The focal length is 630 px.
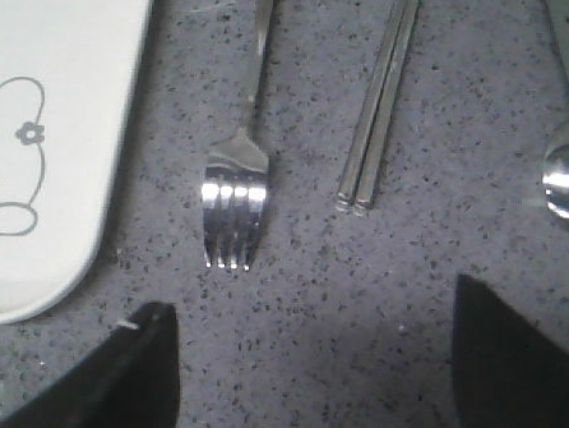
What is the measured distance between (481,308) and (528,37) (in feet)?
0.680

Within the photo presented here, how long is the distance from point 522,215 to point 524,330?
15.6 centimetres

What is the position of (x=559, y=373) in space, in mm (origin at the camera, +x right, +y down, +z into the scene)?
(36, 21, 84)

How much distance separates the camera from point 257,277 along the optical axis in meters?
0.237

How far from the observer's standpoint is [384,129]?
25.3cm

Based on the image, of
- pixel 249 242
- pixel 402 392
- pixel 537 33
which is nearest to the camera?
pixel 402 392

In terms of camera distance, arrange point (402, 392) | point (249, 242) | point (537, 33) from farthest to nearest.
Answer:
point (537, 33), point (249, 242), point (402, 392)

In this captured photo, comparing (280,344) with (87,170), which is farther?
(87,170)

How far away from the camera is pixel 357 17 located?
0.921 feet

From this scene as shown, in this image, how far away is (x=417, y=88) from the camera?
26.5 cm

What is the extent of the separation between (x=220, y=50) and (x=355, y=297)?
0.125 m

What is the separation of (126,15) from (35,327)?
0.460 ft

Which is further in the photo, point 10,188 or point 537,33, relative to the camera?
point 537,33

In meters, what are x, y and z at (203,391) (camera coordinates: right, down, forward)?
(-0.028, 0.061, 0.223)

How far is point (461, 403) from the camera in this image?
116 millimetres

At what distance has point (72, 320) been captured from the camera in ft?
0.768

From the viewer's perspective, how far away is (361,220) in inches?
9.59

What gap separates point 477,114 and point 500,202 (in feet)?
0.133

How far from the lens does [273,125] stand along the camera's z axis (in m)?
0.261

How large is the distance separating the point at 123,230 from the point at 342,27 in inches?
5.14

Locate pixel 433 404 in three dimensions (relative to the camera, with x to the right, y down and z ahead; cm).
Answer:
(5.1, 6.4, 21.8)

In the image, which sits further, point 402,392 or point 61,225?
point 61,225

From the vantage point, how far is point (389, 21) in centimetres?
27.6
